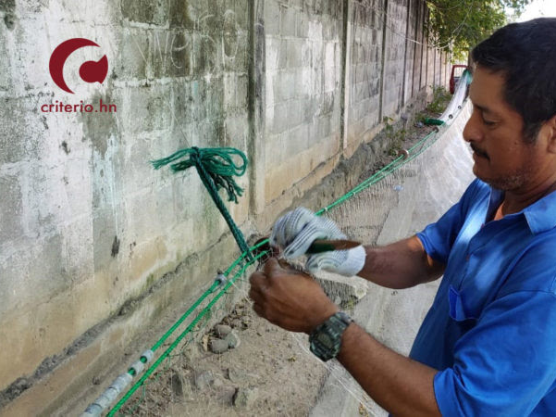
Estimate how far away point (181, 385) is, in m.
3.07
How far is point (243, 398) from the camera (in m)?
3.06
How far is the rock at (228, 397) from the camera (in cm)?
314.5
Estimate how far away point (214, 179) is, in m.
1.89
